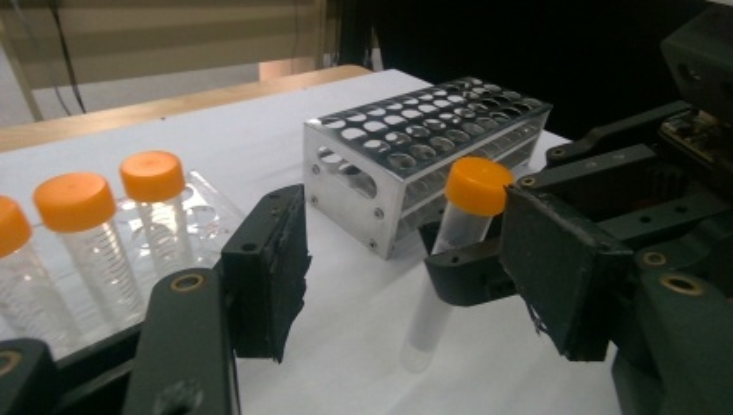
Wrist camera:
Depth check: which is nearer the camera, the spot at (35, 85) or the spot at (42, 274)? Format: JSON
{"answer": "spot at (42, 274)"}
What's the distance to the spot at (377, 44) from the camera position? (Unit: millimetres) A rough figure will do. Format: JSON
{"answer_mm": 1555}
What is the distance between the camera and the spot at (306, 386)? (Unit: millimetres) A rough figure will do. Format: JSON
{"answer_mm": 202}
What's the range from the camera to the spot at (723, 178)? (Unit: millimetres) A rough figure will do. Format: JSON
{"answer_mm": 116}
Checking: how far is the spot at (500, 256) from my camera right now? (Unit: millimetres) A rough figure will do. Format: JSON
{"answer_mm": 117}
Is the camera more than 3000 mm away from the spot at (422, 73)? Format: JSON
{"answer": false}
